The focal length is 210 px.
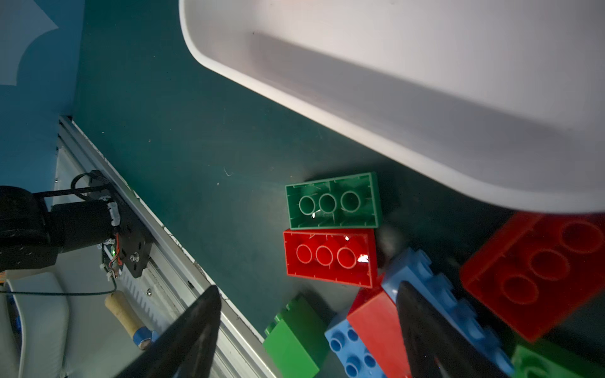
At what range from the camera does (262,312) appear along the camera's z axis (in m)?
0.203

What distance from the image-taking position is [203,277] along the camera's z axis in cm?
25.1

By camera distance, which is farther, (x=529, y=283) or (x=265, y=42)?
(x=265, y=42)

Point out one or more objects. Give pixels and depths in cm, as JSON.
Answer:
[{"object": "long blue brick", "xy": [426, 262], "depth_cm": 12.4}, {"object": "red block", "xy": [372, 323], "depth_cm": 12.4}]

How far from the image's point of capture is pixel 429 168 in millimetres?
77

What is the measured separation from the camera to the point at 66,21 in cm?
39.9

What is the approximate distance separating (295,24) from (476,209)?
17.9cm

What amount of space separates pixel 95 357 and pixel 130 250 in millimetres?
280

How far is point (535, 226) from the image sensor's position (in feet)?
0.322

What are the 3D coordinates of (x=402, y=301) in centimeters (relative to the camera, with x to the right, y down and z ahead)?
(4.1, 5.1, 8.9)

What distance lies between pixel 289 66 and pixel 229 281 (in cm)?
20.6

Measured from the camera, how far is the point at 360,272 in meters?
0.140

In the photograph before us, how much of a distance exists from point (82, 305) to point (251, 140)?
534mm

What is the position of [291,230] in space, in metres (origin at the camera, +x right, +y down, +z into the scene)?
(-0.009, 0.040, 0.158)

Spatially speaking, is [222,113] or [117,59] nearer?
[222,113]

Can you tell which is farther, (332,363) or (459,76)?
(332,363)

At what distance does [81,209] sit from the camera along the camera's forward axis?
11.48 inches

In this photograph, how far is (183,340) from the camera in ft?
0.224
